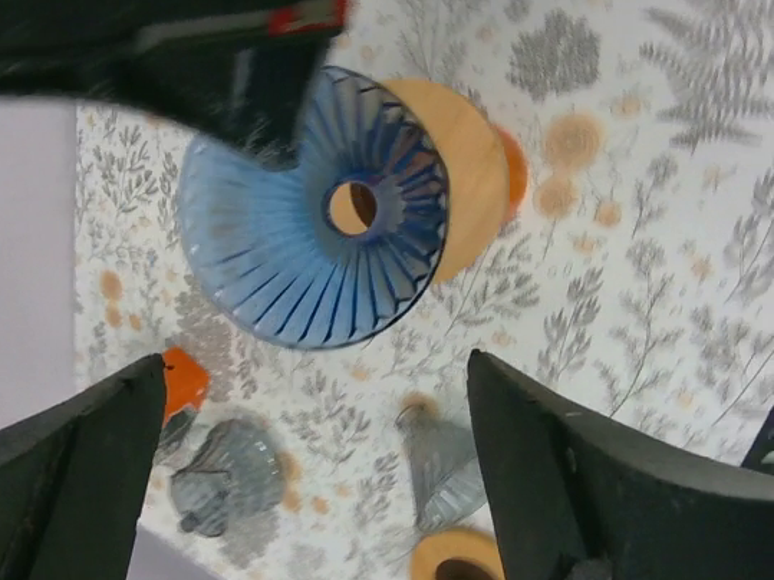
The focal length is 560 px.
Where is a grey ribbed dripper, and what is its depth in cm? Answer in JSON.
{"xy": [233, 480], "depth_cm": 54.6}
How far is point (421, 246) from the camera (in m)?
0.192
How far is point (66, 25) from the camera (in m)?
0.112
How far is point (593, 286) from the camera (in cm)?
41.7
